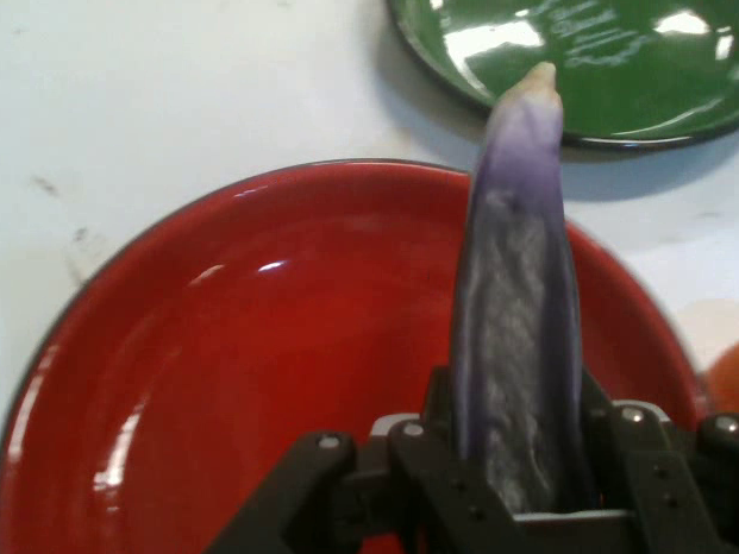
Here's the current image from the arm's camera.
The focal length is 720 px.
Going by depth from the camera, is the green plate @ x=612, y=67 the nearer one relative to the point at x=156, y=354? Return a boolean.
false
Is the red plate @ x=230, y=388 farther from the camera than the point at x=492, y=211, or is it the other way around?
the red plate @ x=230, y=388
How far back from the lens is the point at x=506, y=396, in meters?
0.160 m
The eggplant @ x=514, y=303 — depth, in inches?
6.6 in
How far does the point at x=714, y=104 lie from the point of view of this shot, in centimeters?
37.4 cm
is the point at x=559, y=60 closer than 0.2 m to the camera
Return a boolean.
false
